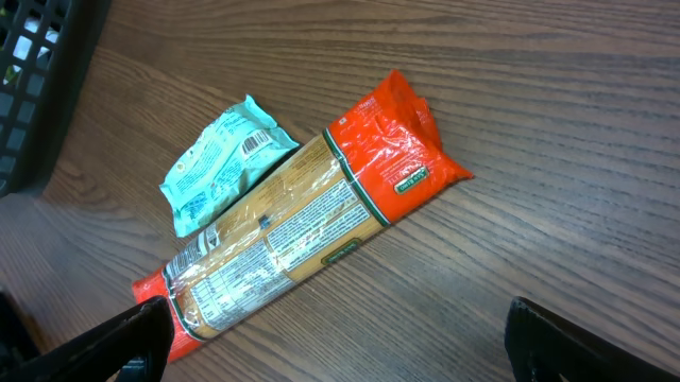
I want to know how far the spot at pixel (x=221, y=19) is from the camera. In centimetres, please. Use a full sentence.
The depth of the spot at pixel (x=221, y=19) is 38.4 cm.

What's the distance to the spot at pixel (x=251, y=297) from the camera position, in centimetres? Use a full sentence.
The depth of the spot at pixel (x=251, y=297) is 26.2 cm.

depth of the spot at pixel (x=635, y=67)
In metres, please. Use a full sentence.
Seen from the camera, the spot at pixel (x=635, y=67) lies at a depth of 0.205 m.

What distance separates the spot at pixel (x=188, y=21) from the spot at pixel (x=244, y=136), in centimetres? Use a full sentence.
The Euclidean distance from the spot at pixel (x=188, y=21) to the spot at pixel (x=244, y=136) measures 21.9 cm.

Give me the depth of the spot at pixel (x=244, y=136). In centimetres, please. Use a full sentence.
The spot at pixel (x=244, y=136) is at a depth of 29.3 cm.

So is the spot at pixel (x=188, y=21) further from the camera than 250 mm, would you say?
yes

